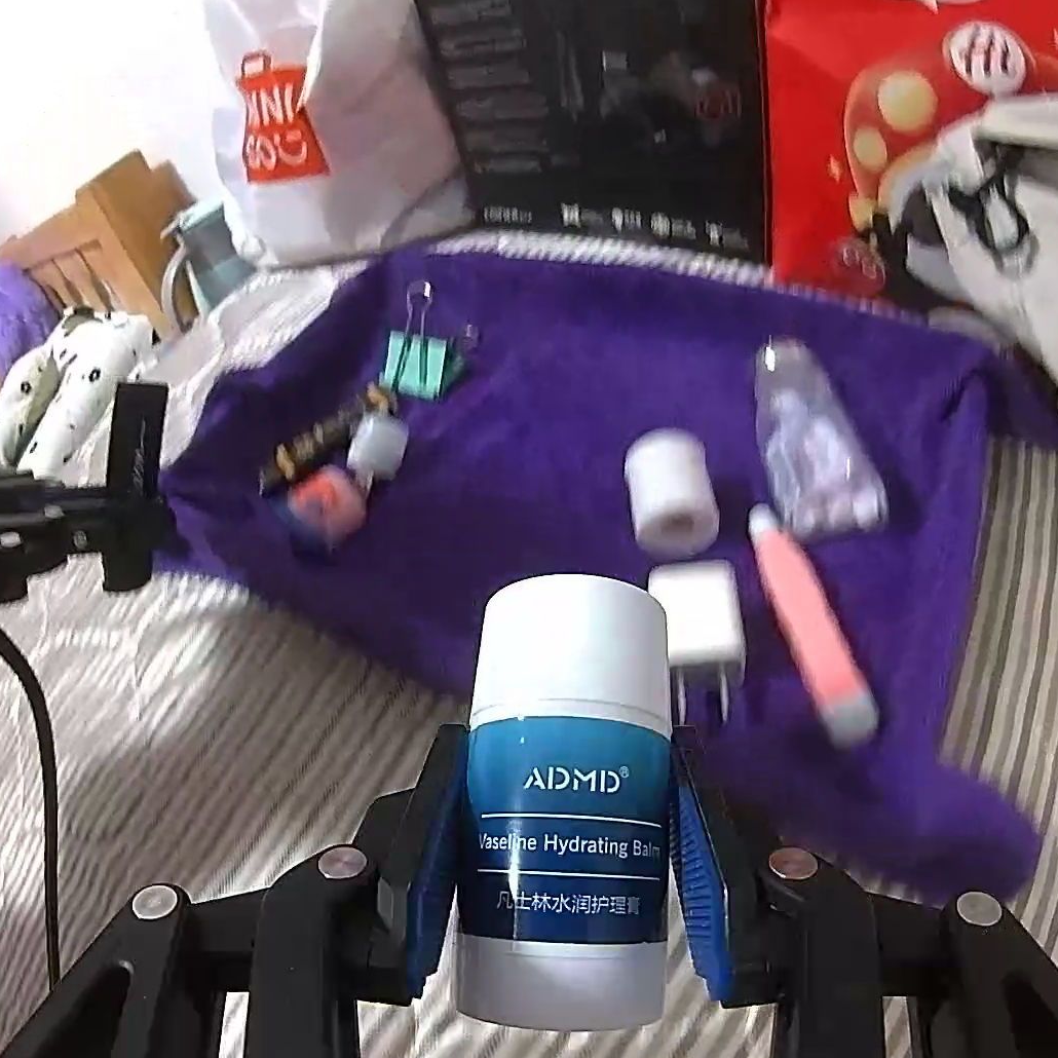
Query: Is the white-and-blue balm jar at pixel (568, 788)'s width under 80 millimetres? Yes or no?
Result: yes
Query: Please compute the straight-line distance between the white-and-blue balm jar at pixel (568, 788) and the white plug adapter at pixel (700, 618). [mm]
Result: 99 millimetres
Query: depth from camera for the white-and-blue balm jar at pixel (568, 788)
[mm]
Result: 91 millimetres
